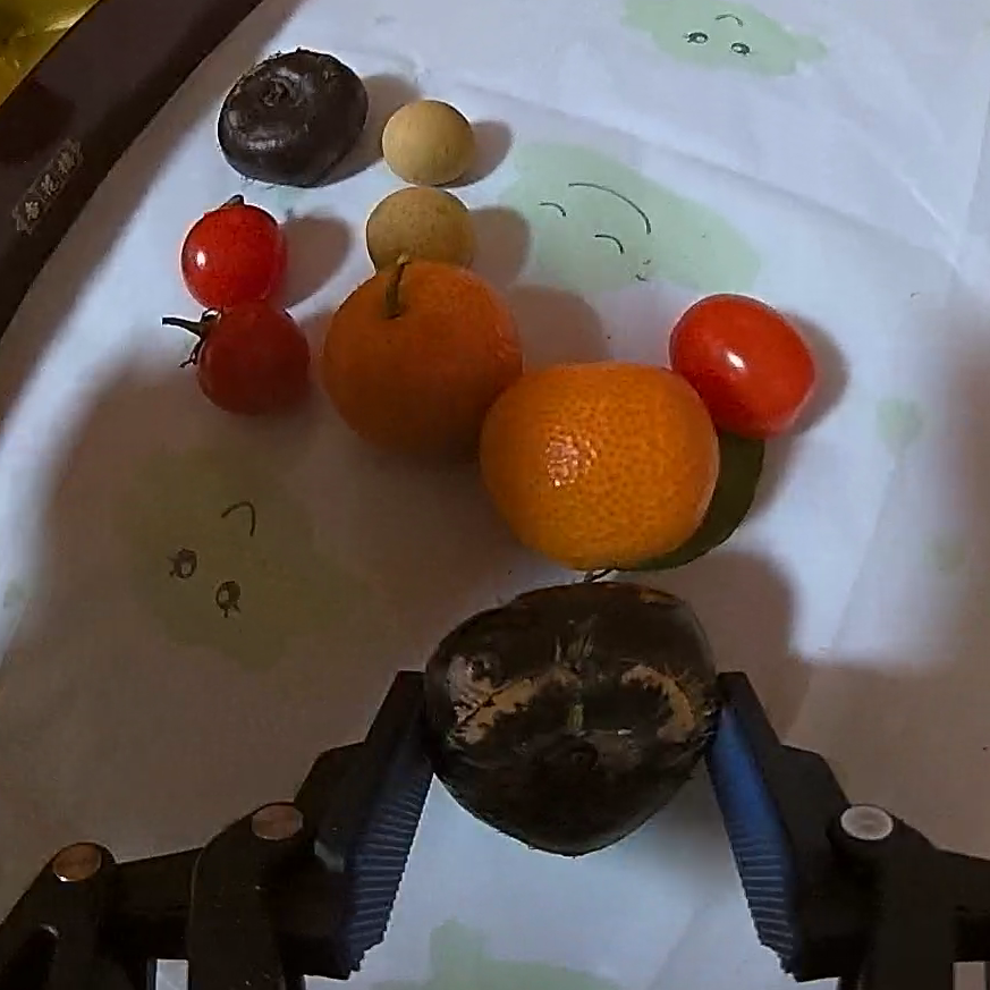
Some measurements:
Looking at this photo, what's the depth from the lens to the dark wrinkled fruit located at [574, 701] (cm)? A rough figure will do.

10

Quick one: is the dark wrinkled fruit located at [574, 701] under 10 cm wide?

yes

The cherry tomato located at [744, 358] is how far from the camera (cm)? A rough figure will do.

13

